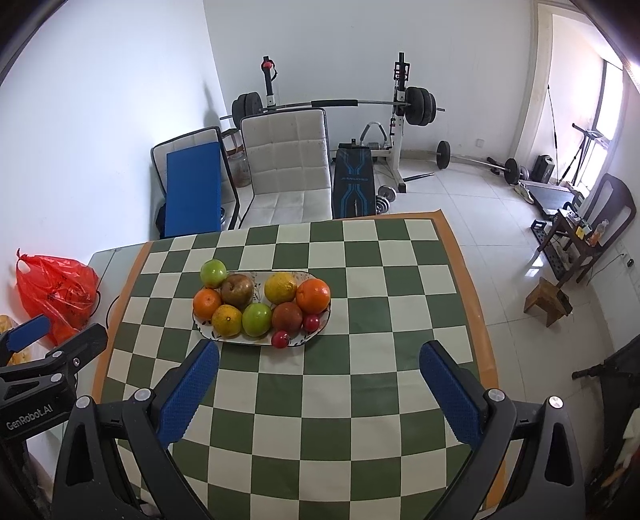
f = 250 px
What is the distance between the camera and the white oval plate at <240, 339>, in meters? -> 0.42
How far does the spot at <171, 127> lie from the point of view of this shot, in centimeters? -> 109
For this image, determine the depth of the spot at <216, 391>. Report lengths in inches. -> 15
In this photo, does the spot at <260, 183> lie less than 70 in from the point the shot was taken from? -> yes
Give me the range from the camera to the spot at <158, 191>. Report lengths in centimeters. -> 108
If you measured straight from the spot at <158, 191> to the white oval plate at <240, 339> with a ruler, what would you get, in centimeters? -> 112
